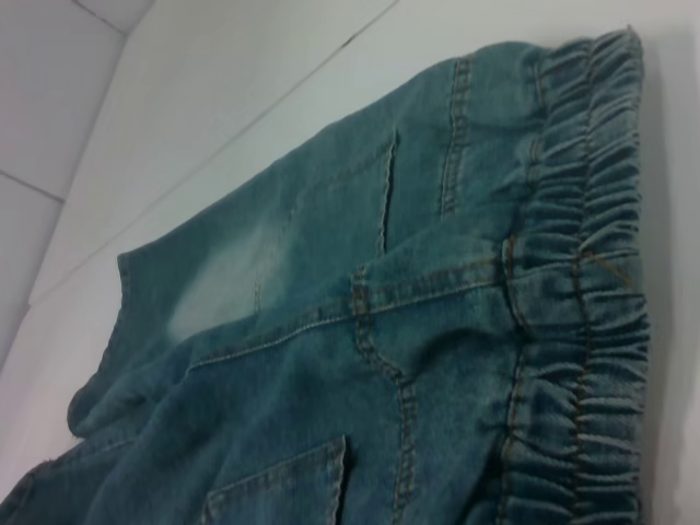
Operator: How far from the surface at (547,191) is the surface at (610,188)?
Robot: Approximately 0.025 m
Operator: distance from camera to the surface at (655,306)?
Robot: Approximately 0.222 m
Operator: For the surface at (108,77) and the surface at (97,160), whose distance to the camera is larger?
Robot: The surface at (108,77)
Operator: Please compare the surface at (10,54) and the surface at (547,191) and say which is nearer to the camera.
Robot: The surface at (547,191)
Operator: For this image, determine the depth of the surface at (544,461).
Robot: Approximately 0.213 m
